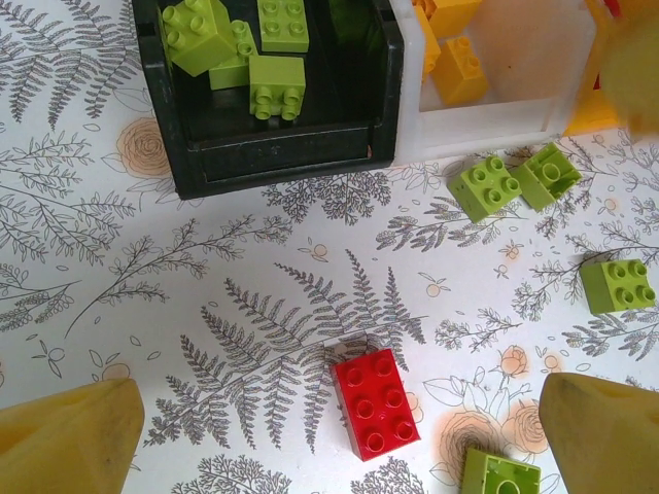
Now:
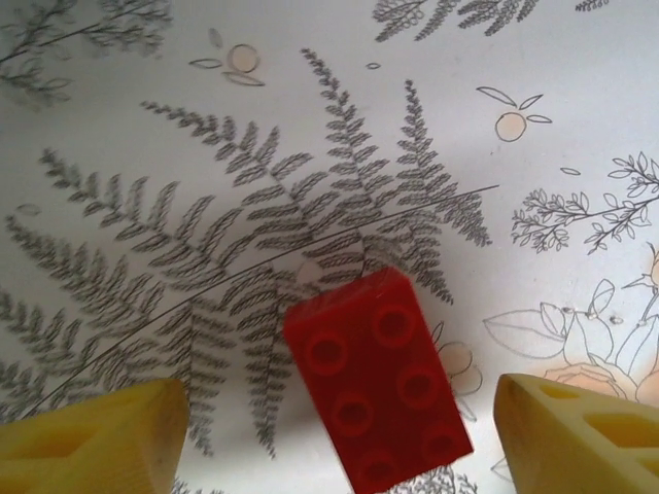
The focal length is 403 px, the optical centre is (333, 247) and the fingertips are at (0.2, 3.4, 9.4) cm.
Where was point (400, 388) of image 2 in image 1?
[387, 399]
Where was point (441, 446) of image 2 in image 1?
[405, 434]
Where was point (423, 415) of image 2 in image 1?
[397, 415]
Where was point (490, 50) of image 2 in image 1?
[423, 258]
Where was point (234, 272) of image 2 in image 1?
[305, 344]
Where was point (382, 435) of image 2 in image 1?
[378, 423]
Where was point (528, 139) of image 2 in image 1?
[441, 297]
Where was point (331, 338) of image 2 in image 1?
[358, 369]
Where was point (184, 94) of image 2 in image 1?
[293, 261]
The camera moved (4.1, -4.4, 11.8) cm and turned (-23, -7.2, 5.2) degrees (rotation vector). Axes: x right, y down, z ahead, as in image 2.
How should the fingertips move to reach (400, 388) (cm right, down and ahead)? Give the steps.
Same point in image 1: (387, 399)
Lens distortion: small
Without the rotation = (387, 399) rotated by (23, 7.2, -5.2) degrees = (441, 225)
Parallax in y = 225 - 388 = -163 px
Pixels from centre = 225 - 247 = -22 px
Depth = (focal length * move down - pixels from centre * move ahead) / parallax = (403 * (-4.4) - (-22) * 11.8) / (-163) = (-1773.2 - (-259.6)) / (-163) = -1513.6 / (-163) = 9.3 cm
Right of the camera = (x - centre x) * depth / focal length = (400 - 333) * 9.3 / 403 = 1.5 cm
Down from the camera = (y - centre y) * depth / focal length = (388 - 247) * 9.3 / 403 = 3.3 cm
From the fingertips = (right, down, depth) - fingertips = (1.5, 3.3, 9.3) - (0.2, 3.4, 9.4) = (1.3, -0.1, -0.1) cm
Between the fingers? yes
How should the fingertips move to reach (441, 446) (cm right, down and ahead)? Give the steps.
Same point in image 1: (405, 434)
Lens distortion: small
Without the rotation = (405, 434) rotated by (23, 7.2, -5.2) degrees = (459, 254)
Parallax in y = 254 - 446 = -192 px
Pixels from centre = 254 - 247 = 7 px
Depth = (focal length * move down - pixels from centre * move ahead) / parallax = (403 * (-4.4) - 7 * 11.8) / (-192) = (-1773.2 - 82.6) / (-192) = -1855.8 / (-192) = 9.7 cm
Right of the camera = (x - centre x) * depth / focal length = (441 - 333) * 9.7 / 403 = 2.6 cm
Down from the camera = (y - centre y) * depth / focal length = (446 - 247) * 9.7 / 403 = 4.8 cm
From the fingertips = (right, down, depth) - fingertips = (2.6, 4.8, 9.7) - (0.2, 3.4, 9.4) = (2.4, 1.4, 0.3) cm
Between the fingers? maybe
